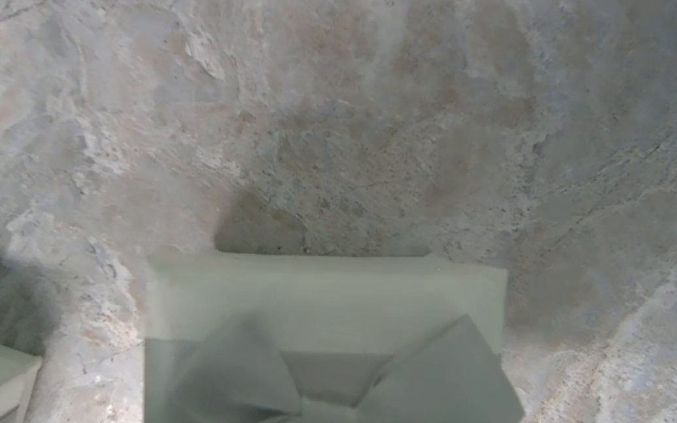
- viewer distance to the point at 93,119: 5.2 inches
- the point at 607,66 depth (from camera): 5.6 inches
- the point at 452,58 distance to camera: 5.5 inches
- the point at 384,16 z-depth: 5.4 inches
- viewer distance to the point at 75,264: 5.3 inches
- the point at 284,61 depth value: 5.3 inches
